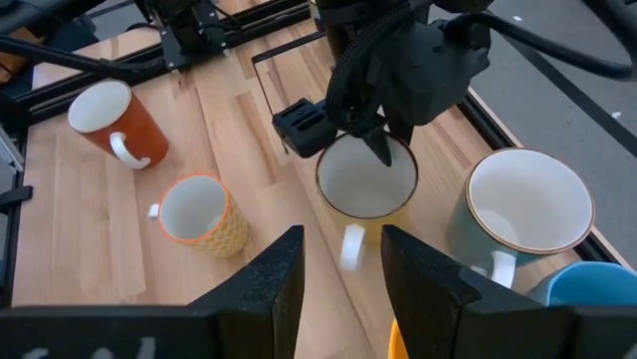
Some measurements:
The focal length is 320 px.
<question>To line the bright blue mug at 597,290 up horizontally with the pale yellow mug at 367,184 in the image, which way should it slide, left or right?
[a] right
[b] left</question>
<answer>b</answer>
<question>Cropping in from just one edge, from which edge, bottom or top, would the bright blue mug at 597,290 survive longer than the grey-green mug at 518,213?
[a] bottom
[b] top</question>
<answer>b</answer>
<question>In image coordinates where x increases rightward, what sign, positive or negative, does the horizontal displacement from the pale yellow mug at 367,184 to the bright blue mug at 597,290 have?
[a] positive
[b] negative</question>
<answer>a</answer>
